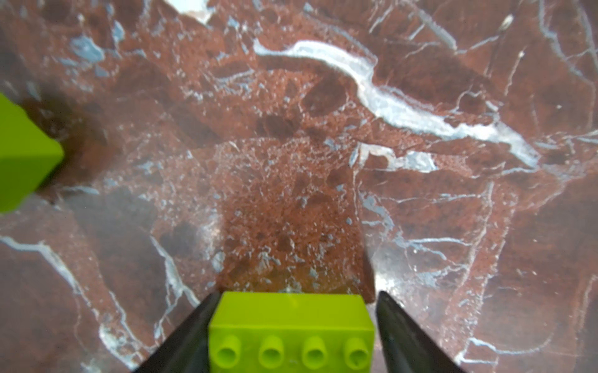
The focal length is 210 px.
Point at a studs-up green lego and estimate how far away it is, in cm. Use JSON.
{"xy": [272, 332], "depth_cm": 7.8}
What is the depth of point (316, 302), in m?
0.090
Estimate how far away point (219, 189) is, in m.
0.088
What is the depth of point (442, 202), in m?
0.093
